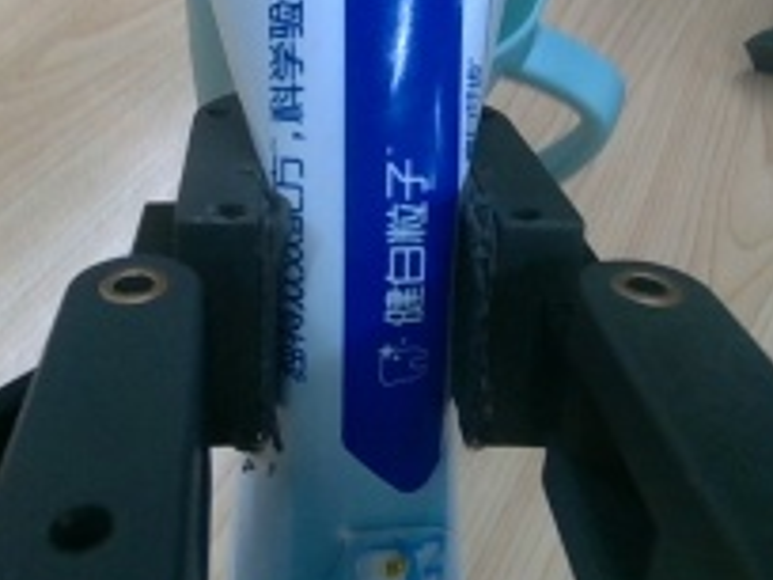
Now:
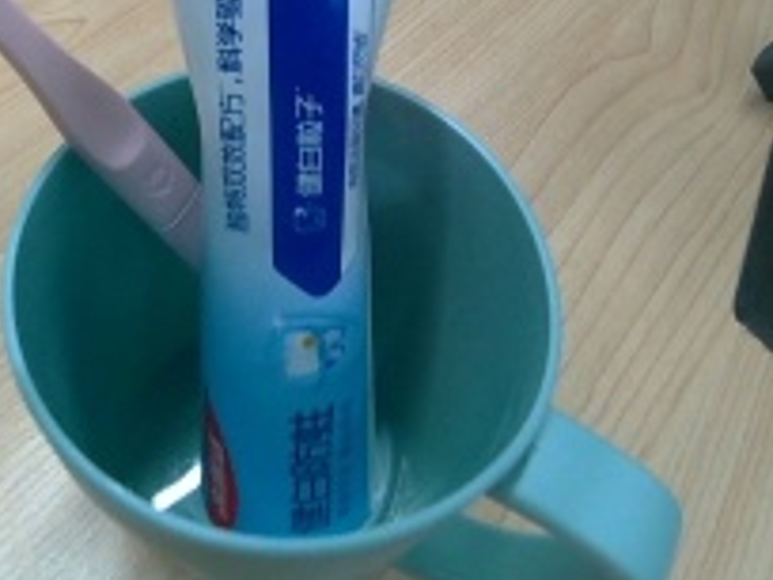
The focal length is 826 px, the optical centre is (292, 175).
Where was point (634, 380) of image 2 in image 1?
hidden
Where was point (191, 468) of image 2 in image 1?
hidden
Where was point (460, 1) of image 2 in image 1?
out of view
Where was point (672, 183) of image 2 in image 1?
out of view
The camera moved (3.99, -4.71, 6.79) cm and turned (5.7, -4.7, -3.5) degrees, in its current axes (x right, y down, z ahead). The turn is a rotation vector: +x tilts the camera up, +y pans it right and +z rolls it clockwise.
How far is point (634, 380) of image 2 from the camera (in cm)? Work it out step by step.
Match in image 1: hidden, so can't triangulate
Estimated depth ~ 23.2 cm
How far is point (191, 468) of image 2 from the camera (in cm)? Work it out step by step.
Match in image 1: hidden, so can't triangulate
Estimated depth ~ 20.5 cm
